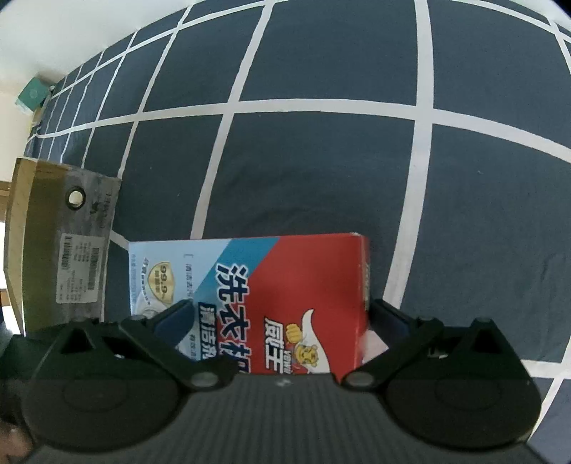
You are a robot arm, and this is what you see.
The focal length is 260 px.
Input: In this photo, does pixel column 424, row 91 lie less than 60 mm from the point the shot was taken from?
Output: no
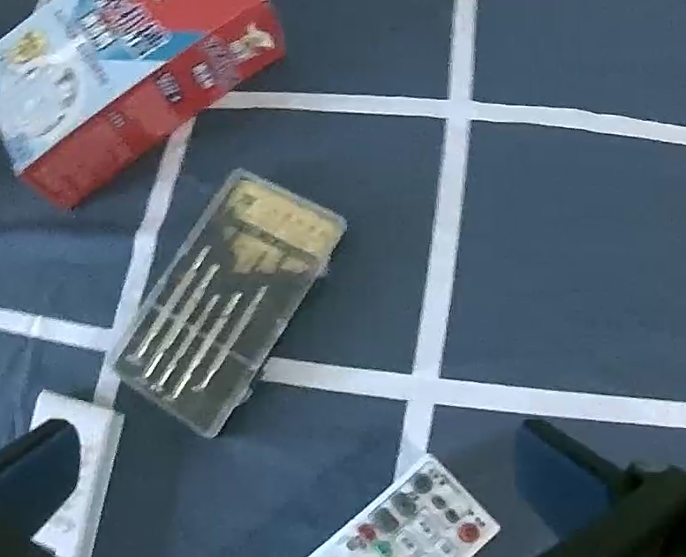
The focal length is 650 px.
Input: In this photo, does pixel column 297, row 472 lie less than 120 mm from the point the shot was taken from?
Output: no
